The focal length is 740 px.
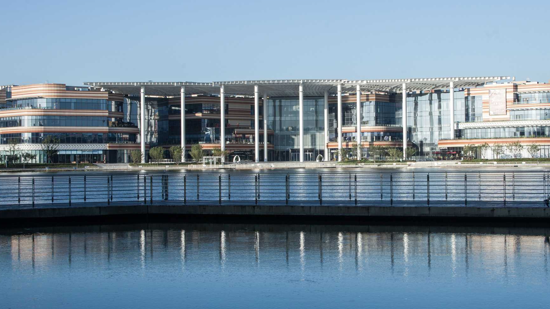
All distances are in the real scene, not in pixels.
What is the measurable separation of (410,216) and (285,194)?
27.5ft

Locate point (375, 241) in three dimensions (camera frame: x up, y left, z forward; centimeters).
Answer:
(-232, -269, 1963)

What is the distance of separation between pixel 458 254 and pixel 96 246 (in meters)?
9.09

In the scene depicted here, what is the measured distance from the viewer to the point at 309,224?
79.5ft

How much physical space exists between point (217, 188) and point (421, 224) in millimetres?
30086

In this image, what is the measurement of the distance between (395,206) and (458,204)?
2449mm

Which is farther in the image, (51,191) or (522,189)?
(522,189)

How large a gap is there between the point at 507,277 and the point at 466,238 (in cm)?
626

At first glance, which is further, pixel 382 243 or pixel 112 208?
pixel 112 208

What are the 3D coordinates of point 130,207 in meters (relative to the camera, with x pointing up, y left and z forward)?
(-1.88, 5.04, 26.06)

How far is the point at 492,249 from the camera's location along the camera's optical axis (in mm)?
17514

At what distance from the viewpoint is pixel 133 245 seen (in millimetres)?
19416

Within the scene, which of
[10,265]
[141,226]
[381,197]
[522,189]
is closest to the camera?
[10,265]

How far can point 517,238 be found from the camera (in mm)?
19654

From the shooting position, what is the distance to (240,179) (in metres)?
73.0

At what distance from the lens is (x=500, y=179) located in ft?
189

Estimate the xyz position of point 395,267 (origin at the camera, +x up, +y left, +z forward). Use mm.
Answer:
(-2337, -2495, 15104)

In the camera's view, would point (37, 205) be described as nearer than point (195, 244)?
No

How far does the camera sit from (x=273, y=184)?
181 ft

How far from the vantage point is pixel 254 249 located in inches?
715

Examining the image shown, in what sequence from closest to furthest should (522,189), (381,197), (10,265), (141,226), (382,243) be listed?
(10,265), (382,243), (141,226), (381,197), (522,189)

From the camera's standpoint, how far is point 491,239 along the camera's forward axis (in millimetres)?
19566

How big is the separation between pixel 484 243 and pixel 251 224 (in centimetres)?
850
